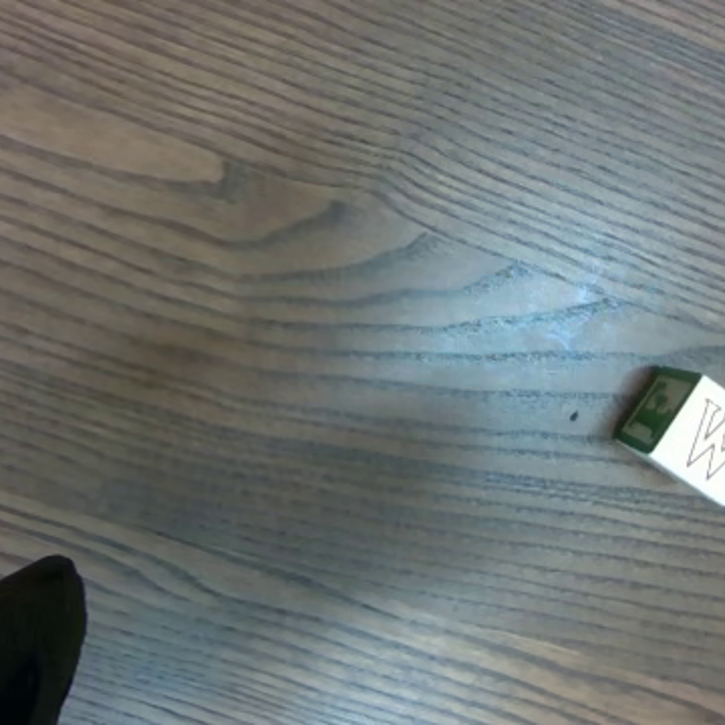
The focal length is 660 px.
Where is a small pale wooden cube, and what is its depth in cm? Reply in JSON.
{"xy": [689, 429], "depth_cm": 19.5}
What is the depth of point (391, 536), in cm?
21.9
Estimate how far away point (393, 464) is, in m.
0.218
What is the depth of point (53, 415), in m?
0.206
